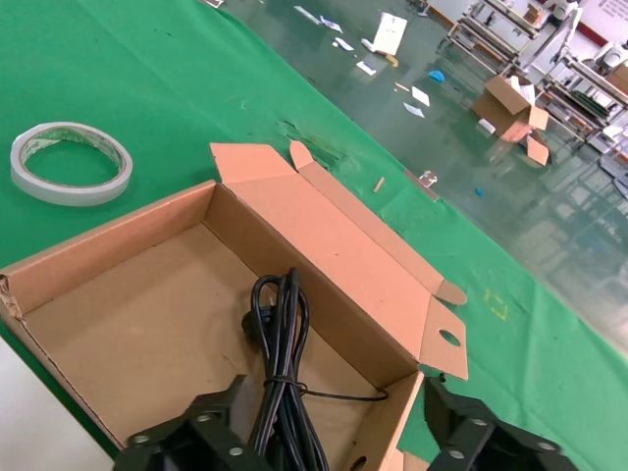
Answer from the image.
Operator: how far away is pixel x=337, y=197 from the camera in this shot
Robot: 51 centimetres.
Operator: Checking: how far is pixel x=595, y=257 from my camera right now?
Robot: 335 centimetres.
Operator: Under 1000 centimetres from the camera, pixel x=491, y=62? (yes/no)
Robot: Yes.
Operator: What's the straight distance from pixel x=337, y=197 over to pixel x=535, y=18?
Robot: 631 centimetres.
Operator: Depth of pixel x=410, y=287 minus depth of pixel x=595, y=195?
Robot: -413 centimetres.
